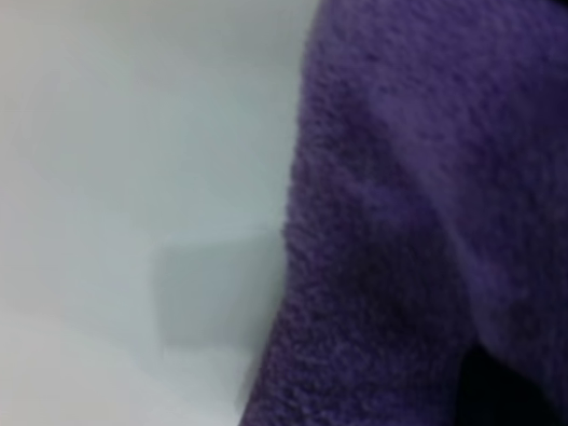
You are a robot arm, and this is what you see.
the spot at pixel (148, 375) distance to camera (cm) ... 14.0
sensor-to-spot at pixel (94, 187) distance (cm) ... 11.9
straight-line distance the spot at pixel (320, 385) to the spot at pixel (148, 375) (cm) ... 3.8
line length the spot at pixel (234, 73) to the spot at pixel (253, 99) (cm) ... 0.5
